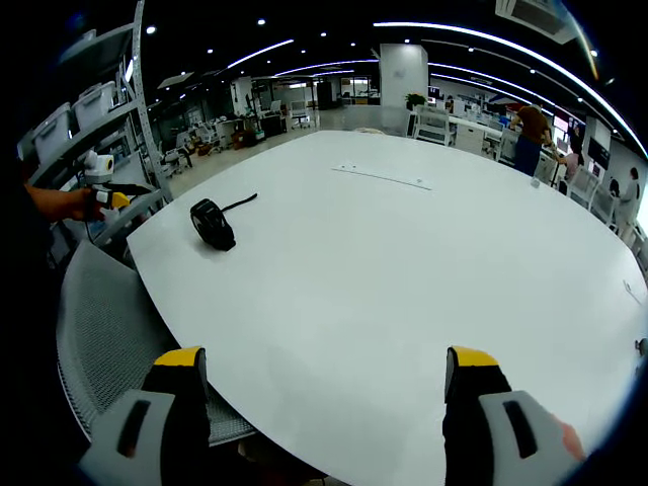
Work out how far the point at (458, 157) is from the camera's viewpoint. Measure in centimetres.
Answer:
Roughly 72.5 centimetres
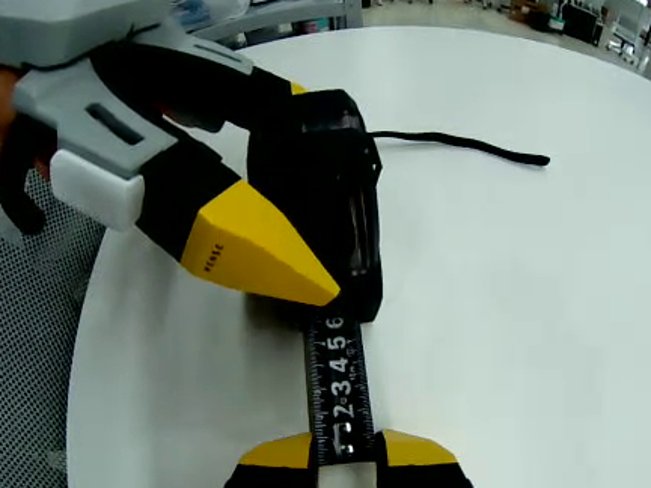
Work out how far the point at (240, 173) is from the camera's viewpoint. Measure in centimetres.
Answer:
Roughly 22.3 centimetres
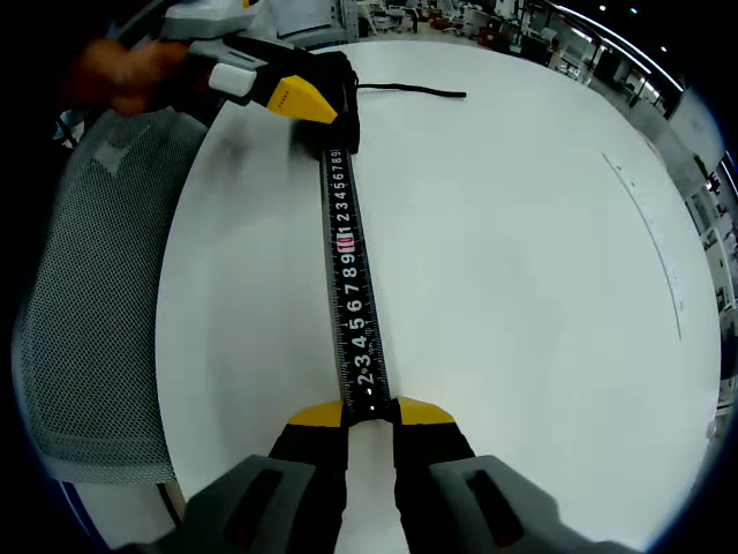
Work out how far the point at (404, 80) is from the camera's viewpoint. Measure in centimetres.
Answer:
Roughly 24.3 centimetres
